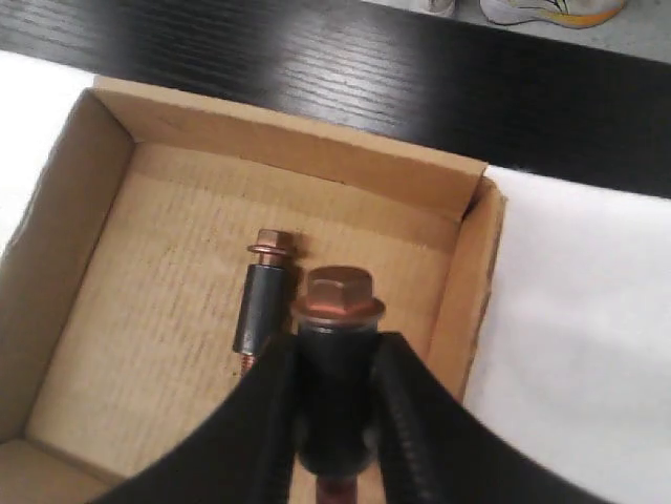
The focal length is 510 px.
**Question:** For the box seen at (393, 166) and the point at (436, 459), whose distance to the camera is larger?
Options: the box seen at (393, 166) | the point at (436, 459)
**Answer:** the box seen at (393, 166)

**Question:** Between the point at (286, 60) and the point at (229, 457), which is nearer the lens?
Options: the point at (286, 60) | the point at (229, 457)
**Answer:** the point at (229, 457)

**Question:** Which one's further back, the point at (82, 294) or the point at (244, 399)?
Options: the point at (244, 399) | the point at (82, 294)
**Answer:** the point at (82, 294)

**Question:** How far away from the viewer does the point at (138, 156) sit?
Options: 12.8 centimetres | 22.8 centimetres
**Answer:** 22.8 centimetres

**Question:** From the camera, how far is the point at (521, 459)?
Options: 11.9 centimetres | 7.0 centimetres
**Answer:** 7.0 centimetres

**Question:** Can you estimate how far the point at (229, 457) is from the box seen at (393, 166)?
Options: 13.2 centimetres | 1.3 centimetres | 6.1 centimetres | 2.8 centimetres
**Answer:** 13.2 centimetres

